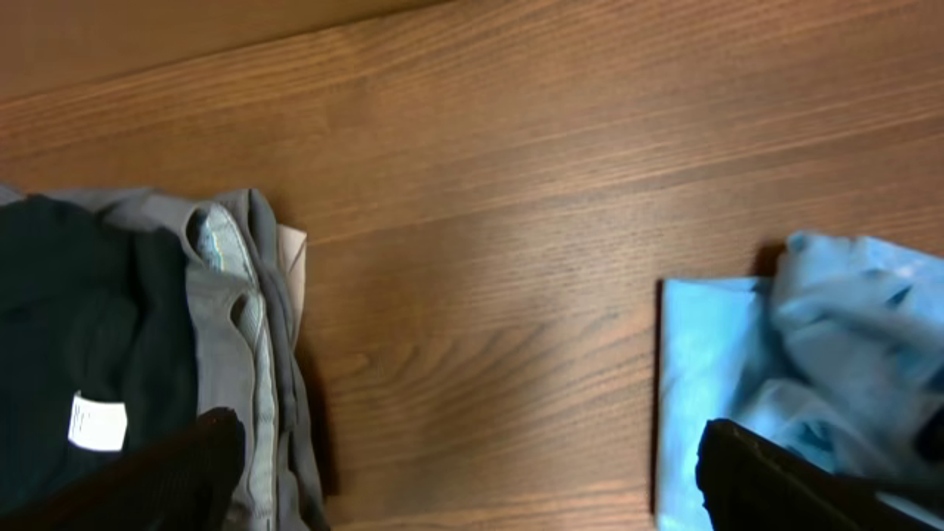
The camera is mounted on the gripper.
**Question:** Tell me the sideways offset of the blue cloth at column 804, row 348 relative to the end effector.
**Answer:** right 8.6 in

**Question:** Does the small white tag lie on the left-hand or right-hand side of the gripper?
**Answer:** left

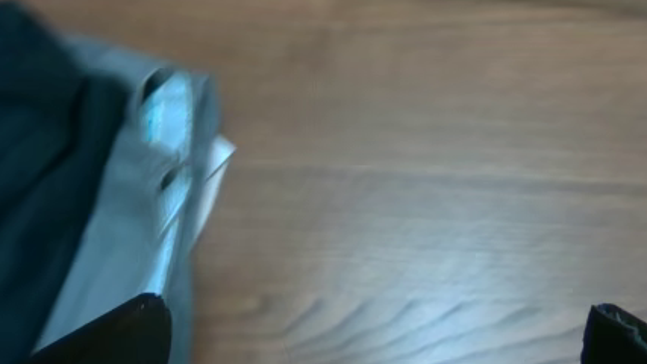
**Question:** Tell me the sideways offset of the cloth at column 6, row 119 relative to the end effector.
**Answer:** left 6.4 in

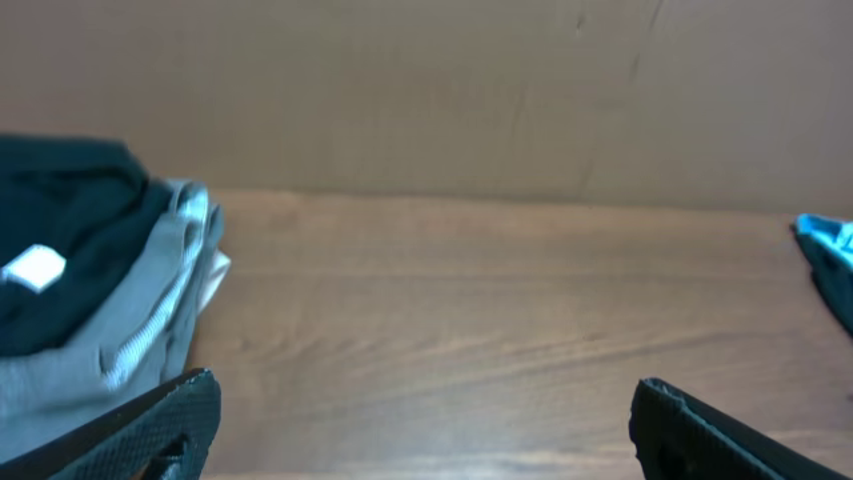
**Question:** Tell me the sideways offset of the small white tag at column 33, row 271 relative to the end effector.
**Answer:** left 11.1 in

